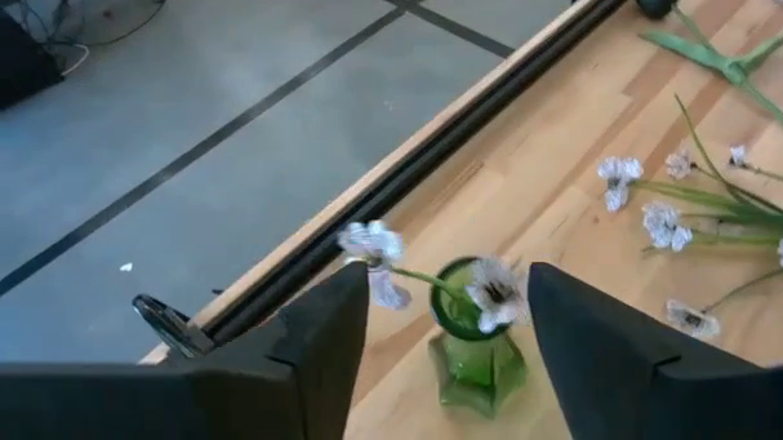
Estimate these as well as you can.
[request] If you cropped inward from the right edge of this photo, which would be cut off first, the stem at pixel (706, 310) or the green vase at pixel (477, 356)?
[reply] The stem
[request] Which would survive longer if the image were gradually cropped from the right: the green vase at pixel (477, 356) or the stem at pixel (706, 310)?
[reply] The green vase
